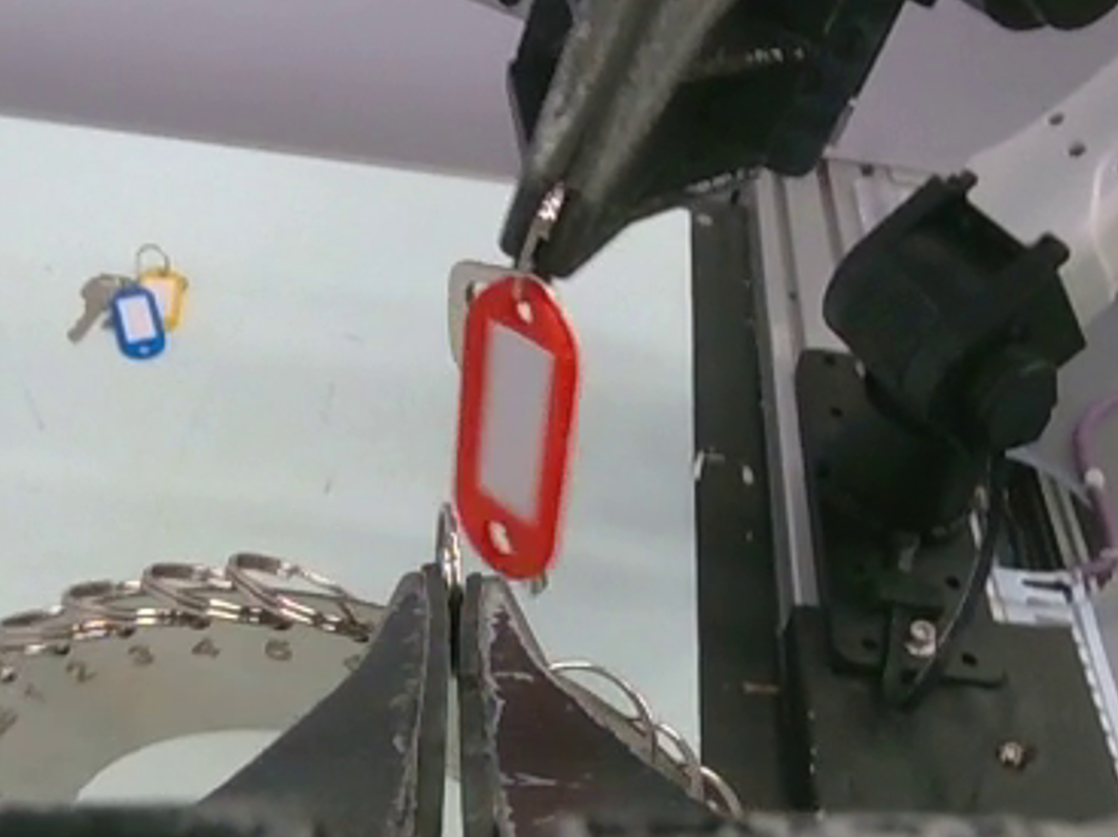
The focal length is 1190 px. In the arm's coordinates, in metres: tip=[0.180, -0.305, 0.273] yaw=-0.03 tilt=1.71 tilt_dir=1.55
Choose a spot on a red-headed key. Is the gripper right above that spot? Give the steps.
Red-headed key: at (522, 354)
Where the gripper would land: below the image
Error right in the image ≈ 0.009 m
Error up in the image ≈ 0.039 m
Image right, in the arm's axes = (cos(yaw), sin(yaw)) = (cos(-0.03), sin(-0.03)) = (1.000, -0.030)
Image up, in the arm's axes = (-sin(yaw), cos(yaw)) = (0.030, 1.000)
Move = error right × image right + error up × image up = 0.009 × (1.000, -0.030) + 0.039 × (0.030, 1.000) = (0.010, 0.039) m
Goal = tip + move = (0.180, -0.305) + (0.010, 0.039) = (0.190, -0.266) m
Distance to move = √(0.010² + 0.039²) = 0.040 m
Lined up (within 0.02 m)? 0.040 ≥ 0.02, so no
